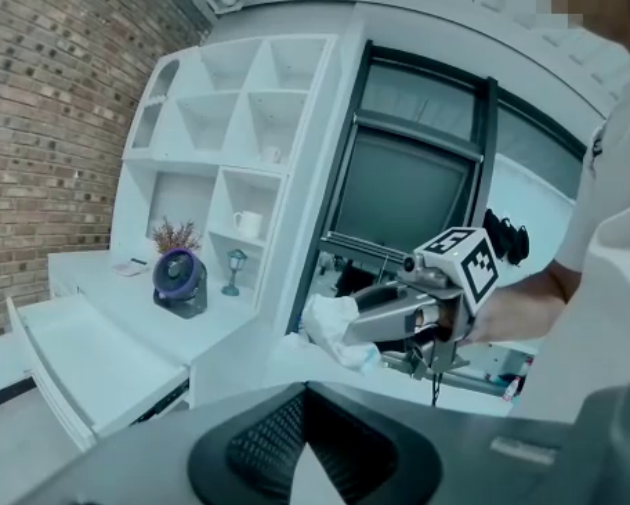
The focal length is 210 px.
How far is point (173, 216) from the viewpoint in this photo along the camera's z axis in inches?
44.54

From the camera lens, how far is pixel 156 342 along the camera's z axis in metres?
0.397

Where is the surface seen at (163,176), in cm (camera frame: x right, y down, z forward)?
(-94.6, -51.9, 112.4)

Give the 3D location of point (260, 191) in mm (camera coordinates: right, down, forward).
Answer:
(-262, -302, 994)

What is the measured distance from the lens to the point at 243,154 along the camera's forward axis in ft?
2.854

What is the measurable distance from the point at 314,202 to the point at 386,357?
1.093m

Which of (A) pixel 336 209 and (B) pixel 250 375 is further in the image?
(A) pixel 336 209

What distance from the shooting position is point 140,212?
105.2 centimetres

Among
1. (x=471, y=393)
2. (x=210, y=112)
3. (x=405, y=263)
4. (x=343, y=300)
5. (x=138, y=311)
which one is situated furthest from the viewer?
(x=471, y=393)

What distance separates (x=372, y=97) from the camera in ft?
4.659

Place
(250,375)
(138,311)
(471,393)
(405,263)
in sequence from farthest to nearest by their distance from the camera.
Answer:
(471,393)
(250,375)
(138,311)
(405,263)

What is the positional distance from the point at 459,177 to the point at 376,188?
0.580m

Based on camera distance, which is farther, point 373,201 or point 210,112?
point 373,201

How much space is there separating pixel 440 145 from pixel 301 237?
106.4 cm

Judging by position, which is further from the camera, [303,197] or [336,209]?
[336,209]

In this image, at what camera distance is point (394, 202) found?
4.345 ft

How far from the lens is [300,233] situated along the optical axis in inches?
39.74

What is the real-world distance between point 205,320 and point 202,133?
1069mm

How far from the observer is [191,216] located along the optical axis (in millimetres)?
1108

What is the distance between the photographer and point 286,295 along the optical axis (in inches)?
42.37

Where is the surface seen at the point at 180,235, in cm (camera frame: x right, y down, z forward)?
(-56.2, -8.4, 77.9)

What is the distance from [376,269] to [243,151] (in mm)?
986

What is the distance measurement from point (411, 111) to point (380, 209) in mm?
815
